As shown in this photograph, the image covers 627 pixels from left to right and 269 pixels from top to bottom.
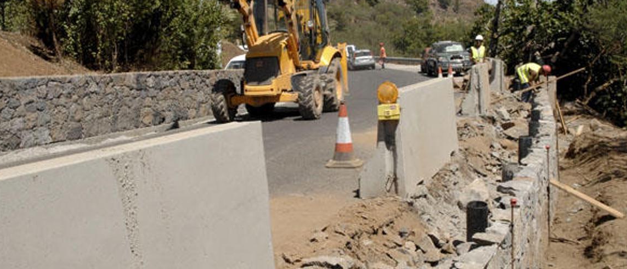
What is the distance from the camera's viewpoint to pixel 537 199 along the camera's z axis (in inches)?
316

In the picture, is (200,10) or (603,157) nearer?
(603,157)

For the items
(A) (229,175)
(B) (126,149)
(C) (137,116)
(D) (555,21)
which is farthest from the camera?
(D) (555,21)

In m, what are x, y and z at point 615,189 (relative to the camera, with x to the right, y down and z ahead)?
(4.68, 0.85, 11.34)

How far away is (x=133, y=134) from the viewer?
14.5 metres

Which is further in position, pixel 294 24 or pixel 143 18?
pixel 143 18

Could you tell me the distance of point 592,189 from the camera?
12.0 meters

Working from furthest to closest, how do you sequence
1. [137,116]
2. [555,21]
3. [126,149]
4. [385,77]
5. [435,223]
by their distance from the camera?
[385,77]
[555,21]
[137,116]
[435,223]
[126,149]

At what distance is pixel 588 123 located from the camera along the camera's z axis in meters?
18.7

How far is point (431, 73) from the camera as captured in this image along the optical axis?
34853 mm

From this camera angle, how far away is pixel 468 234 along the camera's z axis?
6.61 meters

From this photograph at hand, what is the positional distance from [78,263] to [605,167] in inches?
445

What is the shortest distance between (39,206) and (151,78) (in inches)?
484

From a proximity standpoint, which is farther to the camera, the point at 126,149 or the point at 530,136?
the point at 530,136

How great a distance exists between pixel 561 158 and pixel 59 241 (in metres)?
13.2

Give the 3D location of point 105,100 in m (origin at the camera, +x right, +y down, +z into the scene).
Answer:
(-3.94, -0.64, 13.82)

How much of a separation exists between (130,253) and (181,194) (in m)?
0.57

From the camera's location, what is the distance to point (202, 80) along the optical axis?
17089mm

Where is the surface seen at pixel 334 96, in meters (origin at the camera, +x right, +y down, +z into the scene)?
(0.48, -0.88, 16.89)

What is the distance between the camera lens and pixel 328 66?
17.4 metres

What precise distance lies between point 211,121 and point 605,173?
27.7 ft

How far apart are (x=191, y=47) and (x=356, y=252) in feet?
50.8

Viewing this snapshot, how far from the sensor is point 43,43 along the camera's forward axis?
18.6 metres
